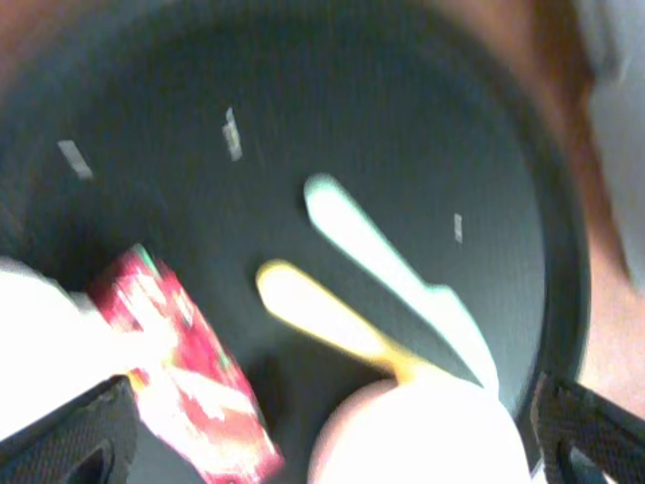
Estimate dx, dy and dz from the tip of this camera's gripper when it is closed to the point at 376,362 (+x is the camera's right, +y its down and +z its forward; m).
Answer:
(0.029, 0.036, 0.159)

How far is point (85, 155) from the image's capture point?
8.34 inches

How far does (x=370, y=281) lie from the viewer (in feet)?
0.846

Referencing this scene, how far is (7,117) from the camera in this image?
0.193 m

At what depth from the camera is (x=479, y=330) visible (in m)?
0.282

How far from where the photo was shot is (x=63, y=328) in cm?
16.6

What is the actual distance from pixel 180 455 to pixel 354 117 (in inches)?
8.10

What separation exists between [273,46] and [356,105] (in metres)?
0.058

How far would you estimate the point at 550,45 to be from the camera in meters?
0.326

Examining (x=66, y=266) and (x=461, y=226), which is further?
(x=461, y=226)

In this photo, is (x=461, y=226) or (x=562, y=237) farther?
(x=562, y=237)

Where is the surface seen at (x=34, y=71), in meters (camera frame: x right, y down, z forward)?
(-0.128, -0.075, 0.197)

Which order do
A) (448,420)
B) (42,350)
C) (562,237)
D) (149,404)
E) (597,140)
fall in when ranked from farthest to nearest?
(597,140)
(562,237)
(448,420)
(149,404)
(42,350)

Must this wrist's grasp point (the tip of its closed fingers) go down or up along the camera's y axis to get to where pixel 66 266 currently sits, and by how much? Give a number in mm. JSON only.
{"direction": "up", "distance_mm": 23}

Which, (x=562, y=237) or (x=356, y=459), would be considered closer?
(x=356, y=459)

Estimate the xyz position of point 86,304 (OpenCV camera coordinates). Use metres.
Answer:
(-0.098, 0.026, 0.184)

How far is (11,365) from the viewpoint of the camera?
0.155m

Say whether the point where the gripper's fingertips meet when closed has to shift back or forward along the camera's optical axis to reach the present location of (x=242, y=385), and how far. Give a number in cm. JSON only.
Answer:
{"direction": "forward", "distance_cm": 11.5}

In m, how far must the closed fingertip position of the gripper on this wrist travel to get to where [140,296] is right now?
0.125

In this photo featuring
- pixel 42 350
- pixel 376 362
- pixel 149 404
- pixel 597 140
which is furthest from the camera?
pixel 597 140

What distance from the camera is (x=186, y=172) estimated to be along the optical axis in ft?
0.744

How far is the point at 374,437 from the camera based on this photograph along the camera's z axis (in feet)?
0.690

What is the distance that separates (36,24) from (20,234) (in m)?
0.101

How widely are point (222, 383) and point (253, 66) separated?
168mm

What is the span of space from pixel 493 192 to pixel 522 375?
12.6cm

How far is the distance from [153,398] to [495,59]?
29.7cm

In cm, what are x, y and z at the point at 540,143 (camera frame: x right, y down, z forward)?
(15.5, -7.0, 30.2)
